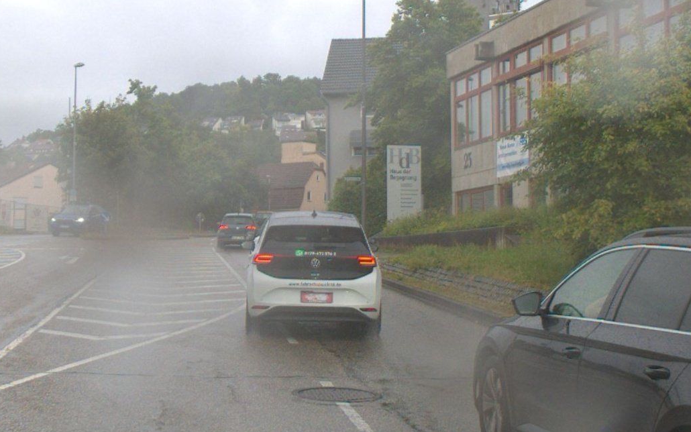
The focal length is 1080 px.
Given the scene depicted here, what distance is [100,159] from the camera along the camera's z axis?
67510mm

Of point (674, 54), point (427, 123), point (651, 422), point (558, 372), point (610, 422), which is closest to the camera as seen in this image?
point (651, 422)

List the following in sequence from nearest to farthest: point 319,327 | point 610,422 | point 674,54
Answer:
point 610,422 → point 319,327 → point 674,54

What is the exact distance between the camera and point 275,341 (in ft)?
43.1

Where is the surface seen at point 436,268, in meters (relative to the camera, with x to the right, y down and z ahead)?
(1.87, 1.03, 22.69)

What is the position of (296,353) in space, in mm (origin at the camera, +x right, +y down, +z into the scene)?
(-529, 1409, 11672)

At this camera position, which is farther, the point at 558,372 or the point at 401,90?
the point at 401,90

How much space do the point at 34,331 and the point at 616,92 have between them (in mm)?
8173

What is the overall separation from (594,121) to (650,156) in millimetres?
886

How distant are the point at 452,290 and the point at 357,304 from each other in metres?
7.08

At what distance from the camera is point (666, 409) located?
4.90 m

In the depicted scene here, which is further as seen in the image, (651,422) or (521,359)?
(521,359)

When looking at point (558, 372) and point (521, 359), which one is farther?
point (521, 359)

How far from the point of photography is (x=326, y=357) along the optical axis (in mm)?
12493

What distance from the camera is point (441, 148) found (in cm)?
4274

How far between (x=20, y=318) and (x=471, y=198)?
25476 millimetres

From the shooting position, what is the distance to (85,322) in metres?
14.6

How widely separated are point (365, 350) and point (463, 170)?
26.3 m

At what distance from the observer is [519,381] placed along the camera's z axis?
710 cm

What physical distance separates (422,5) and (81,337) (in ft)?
108

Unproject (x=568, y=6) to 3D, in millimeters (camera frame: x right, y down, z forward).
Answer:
(6295, -5667, 31373)

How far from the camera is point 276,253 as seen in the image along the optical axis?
13.2 m

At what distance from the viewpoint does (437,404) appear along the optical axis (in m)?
9.06
